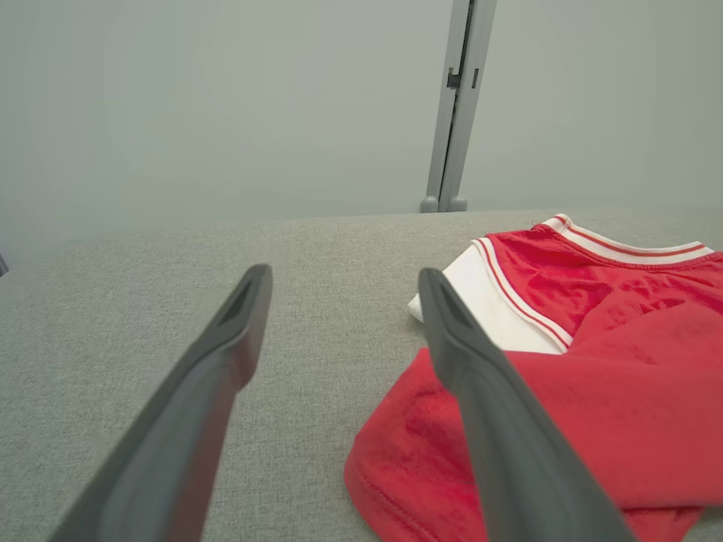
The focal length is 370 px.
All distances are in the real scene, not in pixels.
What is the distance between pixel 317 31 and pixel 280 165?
0.252m

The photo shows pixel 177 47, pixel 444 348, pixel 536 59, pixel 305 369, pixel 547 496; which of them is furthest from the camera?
pixel 536 59

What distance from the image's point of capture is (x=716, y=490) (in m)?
0.177

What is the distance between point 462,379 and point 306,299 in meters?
0.233

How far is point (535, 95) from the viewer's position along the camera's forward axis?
736mm

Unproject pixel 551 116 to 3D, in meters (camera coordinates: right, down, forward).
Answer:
(0.389, -0.318, 0.765)

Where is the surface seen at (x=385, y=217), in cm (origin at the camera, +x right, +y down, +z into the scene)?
(3.0, -6.7, 46.0)

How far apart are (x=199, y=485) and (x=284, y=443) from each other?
0.157m

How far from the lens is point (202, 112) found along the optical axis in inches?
25.84

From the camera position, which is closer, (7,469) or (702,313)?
(7,469)

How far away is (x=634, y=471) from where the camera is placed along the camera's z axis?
0.172 m

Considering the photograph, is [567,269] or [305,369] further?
[567,269]

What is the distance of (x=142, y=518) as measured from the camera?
0.049 meters

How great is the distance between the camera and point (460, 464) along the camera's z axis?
0.169 m

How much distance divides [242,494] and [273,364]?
0.082 m

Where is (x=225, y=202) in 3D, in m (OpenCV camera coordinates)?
(-0.291, -0.147, 0.764)

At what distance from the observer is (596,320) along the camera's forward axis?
0.263 metres

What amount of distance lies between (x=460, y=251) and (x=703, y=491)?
248 millimetres

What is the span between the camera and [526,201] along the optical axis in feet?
2.857

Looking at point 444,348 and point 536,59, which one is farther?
point 536,59

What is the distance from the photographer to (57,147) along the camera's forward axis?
2.107 feet

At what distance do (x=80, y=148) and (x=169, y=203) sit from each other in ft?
0.616

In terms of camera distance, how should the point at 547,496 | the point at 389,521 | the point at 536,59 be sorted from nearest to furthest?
the point at 547,496 → the point at 389,521 → the point at 536,59
